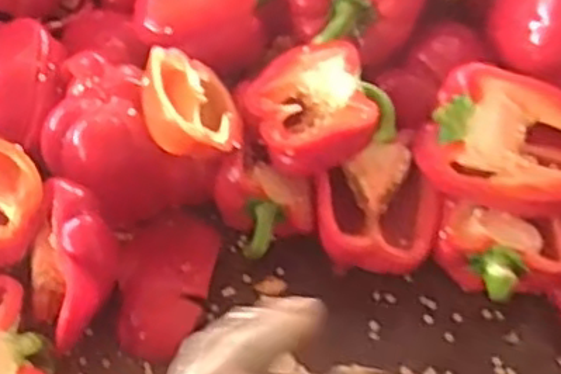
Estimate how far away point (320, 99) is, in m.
0.504
